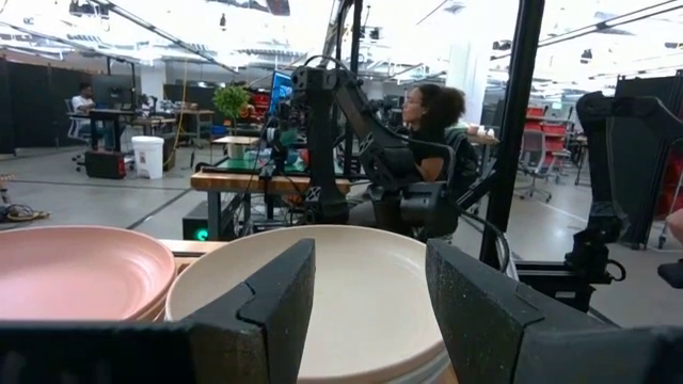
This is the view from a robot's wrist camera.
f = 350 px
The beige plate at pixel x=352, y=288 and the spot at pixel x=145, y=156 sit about 490.9 cm from each other.
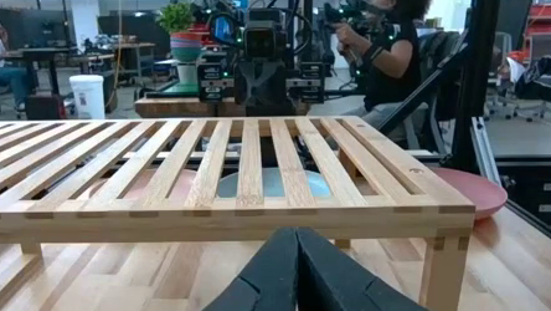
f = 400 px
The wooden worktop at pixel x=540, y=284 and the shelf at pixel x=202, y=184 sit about 39.6 cm from each other.
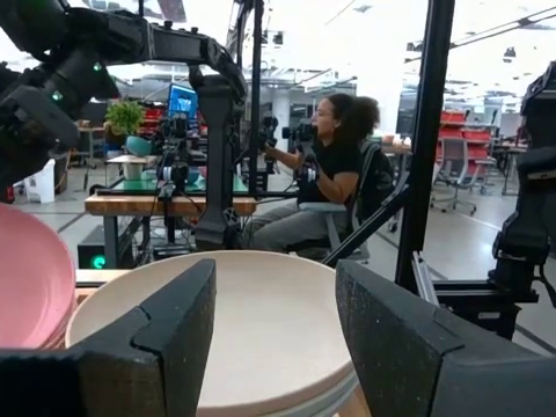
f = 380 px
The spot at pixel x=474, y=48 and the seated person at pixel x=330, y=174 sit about 389.2 cm from each other.
